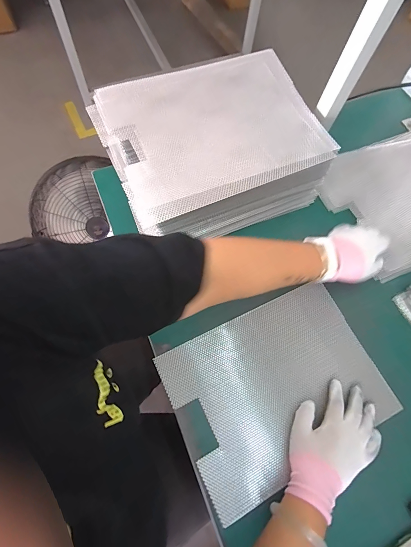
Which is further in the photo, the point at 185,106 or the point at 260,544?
the point at 185,106

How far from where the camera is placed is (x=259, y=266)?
38.1cm

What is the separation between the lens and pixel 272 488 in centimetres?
42.4

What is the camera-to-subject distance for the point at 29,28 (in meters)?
1.792

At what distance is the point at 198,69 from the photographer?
0.520m

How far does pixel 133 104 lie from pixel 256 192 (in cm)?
24.9

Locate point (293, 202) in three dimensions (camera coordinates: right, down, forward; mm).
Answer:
(174, -141, 580)

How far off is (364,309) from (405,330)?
0.074m

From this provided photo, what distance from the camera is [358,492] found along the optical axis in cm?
49.8

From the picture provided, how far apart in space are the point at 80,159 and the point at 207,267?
84.5 cm

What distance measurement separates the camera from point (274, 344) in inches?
20.04

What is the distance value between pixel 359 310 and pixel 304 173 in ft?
0.884

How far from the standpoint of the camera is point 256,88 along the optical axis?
518 mm

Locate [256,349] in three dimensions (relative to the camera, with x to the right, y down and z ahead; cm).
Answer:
(8.7, 13.0, 50.4)

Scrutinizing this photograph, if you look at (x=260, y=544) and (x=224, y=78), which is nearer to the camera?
(x=260, y=544)

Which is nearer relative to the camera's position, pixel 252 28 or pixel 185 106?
pixel 185 106

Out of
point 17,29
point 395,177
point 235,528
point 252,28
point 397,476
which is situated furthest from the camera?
point 17,29

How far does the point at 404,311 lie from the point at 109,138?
0.586m

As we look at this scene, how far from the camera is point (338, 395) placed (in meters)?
0.449

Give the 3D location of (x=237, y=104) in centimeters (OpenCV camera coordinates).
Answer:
(5.6, -29.4, 51.3)

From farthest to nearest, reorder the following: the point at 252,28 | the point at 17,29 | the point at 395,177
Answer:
1. the point at 17,29
2. the point at 252,28
3. the point at 395,177

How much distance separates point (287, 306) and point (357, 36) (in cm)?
41.3

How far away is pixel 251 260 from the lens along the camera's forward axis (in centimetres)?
37.5
